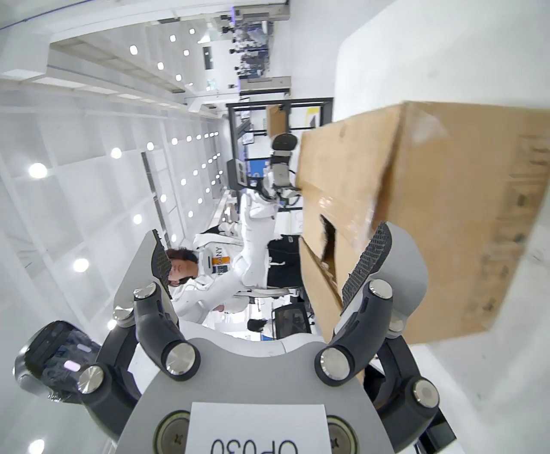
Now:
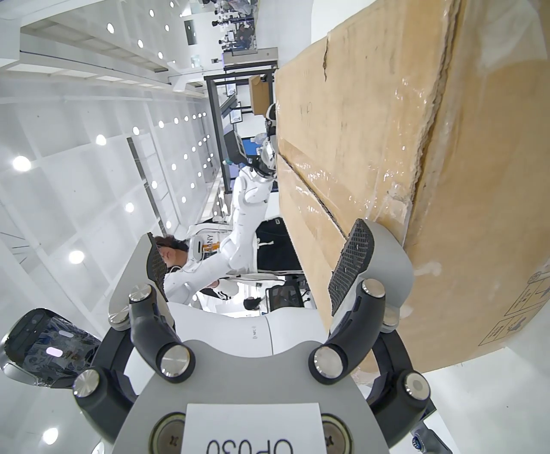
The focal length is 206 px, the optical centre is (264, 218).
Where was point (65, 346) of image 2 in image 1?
[83, 361]
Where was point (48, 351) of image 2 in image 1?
[66, 364]
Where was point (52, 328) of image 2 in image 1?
[71, 341]
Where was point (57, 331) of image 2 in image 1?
[76, 345]
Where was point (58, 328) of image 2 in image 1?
[77, 342]
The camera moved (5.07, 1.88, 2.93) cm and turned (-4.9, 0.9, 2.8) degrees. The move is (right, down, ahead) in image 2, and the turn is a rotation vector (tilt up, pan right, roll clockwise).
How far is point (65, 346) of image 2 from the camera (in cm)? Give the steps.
Match in image 1: (83, 361)
Lens distortion: too large to triangulate
Depth ≈ 47.1 cm
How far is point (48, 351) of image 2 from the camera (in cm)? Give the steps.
Match in image 1: (66, 364)
Lens distortion: too large to triangulate
Depth ≈ 44.6 cm
